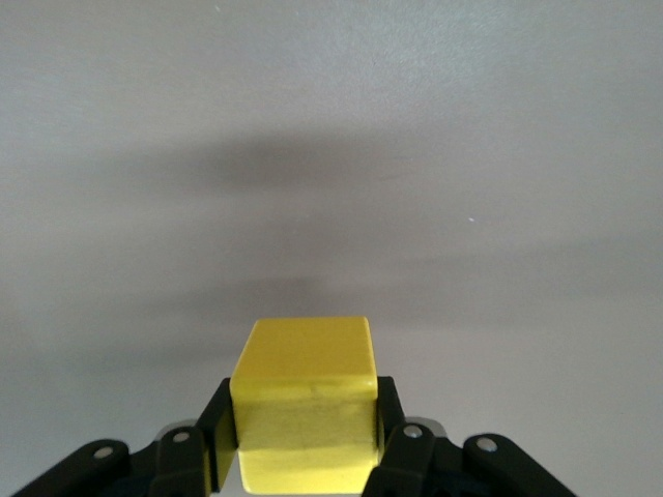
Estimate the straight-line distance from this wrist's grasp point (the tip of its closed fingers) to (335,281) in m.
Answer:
0.104

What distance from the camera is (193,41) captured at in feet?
0.708

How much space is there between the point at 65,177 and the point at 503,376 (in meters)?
0.316

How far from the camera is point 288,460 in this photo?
0.453 feet

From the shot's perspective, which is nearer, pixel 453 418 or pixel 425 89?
pixel 425 89

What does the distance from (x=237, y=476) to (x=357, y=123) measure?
0.288 m

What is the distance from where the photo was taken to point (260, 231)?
0.251m

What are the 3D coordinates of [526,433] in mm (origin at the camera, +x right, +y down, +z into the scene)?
(144, 137, 296)

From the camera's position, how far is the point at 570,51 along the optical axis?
209mm

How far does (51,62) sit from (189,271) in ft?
0.462

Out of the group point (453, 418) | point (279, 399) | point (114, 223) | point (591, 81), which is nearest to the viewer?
point (279, 399)

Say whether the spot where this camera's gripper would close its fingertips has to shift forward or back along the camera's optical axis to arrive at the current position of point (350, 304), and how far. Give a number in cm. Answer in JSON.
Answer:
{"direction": "forward", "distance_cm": 10.1}

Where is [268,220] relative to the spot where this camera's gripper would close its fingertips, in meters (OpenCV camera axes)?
(-0.029, -0.078, 0.084)

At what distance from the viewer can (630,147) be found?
0.737ft

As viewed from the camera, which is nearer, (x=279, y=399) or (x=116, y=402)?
(x=279, y=399)

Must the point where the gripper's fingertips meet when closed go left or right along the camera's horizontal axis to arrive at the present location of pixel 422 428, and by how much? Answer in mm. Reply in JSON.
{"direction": "right", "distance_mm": 36}

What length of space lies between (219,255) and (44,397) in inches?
7.44

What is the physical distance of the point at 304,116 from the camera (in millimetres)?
227

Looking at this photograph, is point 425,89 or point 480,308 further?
point 480,308

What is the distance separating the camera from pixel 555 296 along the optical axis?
258mm

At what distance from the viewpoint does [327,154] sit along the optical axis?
233 mm

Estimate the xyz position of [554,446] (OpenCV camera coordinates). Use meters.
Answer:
(0.167, 0.149, 0.300)

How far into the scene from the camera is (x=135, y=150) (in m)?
0.237

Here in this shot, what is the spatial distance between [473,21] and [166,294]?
246 mm

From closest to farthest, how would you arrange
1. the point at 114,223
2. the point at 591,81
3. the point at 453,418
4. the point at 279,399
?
the point at 279,399
the point at 591,81
the point at 114,223
the point at 453,418

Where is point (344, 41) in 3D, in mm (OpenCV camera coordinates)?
(6, -111, 213)

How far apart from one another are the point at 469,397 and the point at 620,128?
196 millimetres
